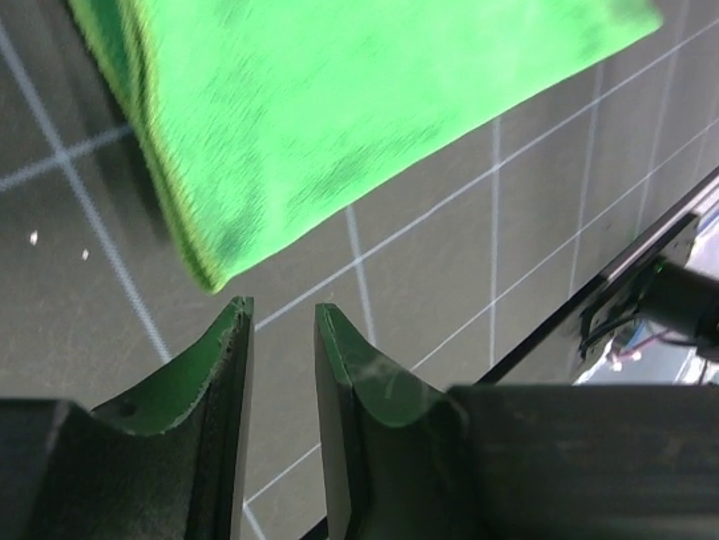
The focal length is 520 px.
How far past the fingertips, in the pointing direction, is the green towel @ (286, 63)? Counting only the direction the gripper points, the green towel @ (286, 63) is ahead of the jaw tips by 7.7 centimetres.
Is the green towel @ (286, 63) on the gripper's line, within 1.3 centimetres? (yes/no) No
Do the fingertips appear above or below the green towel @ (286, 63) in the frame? In the frame, the fingertips are below the green towel @ (286, 63).
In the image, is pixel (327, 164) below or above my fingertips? Pixel (327, 164) appears above the fingertips in the image.
